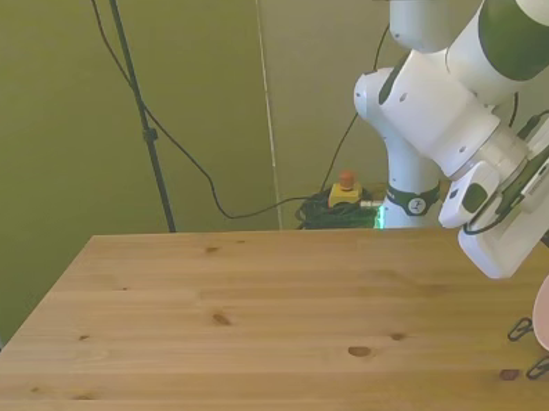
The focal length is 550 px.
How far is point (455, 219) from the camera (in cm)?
60.6
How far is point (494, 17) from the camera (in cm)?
56.0
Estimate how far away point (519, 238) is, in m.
0.620
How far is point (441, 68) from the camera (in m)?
0.641
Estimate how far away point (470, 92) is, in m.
0.630
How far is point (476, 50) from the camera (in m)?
0.591
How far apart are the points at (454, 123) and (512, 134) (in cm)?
7.1
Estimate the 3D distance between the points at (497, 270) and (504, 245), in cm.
3.0
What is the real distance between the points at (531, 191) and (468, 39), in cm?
18.4
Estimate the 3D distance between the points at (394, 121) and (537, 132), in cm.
17.5
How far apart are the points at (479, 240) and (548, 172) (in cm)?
12.0
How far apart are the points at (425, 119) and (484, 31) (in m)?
0.106
